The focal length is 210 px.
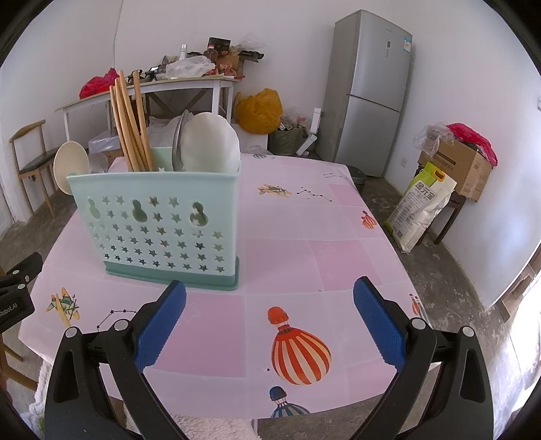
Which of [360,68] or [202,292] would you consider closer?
[202,292]

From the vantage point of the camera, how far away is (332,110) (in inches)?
66.72

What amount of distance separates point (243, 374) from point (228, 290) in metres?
0.10

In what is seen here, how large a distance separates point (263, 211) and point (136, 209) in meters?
0.23

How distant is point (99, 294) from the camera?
184 millimetres

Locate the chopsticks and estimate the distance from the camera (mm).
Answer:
(130, 125), 167 mm

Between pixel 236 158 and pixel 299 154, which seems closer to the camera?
pixel 236 158

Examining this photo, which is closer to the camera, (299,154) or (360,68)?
(360,68)

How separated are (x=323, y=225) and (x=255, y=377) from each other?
0.27 m

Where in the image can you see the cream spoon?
[71,166]

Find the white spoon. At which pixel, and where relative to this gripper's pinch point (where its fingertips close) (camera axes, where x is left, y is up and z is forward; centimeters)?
[210,142], offset (5.0, 10.5, 3.2)

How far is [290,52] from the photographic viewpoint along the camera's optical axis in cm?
157.1

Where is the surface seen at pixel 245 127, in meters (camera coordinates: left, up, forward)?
(0.184, 0.813, 1.619)

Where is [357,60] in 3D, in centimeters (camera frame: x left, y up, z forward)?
(-72.5, 132.4, 118.5)

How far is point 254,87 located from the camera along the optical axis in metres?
1.79

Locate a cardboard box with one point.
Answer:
(463, 166)

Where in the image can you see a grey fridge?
(372, 95)

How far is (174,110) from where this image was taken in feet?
5.64

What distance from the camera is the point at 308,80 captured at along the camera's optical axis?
175.7 cm

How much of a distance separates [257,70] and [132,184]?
2154 mm

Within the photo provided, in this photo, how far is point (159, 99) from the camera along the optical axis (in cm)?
154.1

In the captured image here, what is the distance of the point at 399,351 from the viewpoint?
5.2 cm

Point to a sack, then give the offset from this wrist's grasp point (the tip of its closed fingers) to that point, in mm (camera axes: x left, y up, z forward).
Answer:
[419,210], offset (-843, 113, 804)
